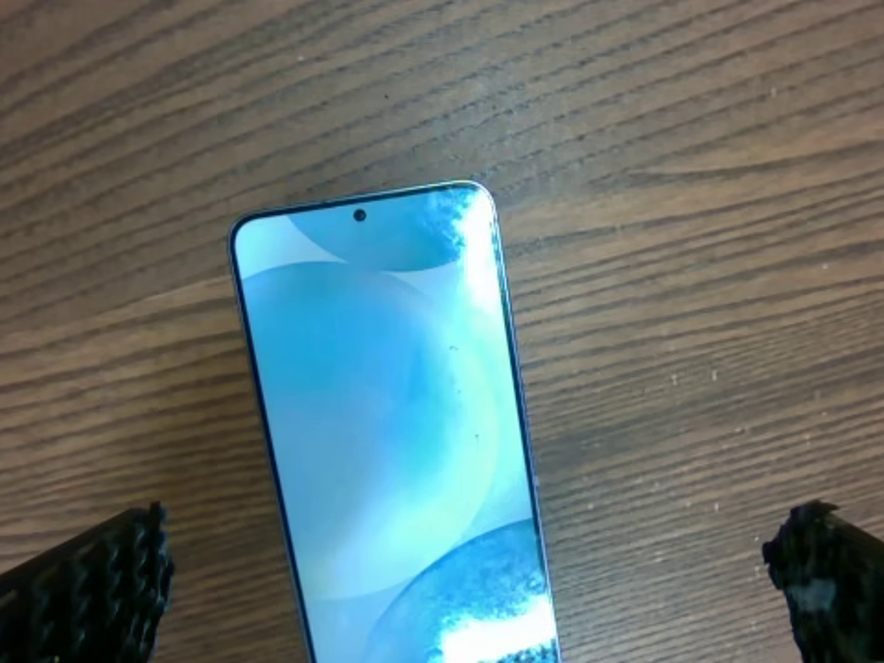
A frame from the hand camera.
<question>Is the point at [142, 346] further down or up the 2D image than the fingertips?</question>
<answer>up</answer>
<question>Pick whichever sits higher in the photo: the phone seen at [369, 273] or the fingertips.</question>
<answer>the phone seen at [369, 273]</answer>
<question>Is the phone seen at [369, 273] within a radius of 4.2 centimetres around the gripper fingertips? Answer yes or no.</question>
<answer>no</answer>
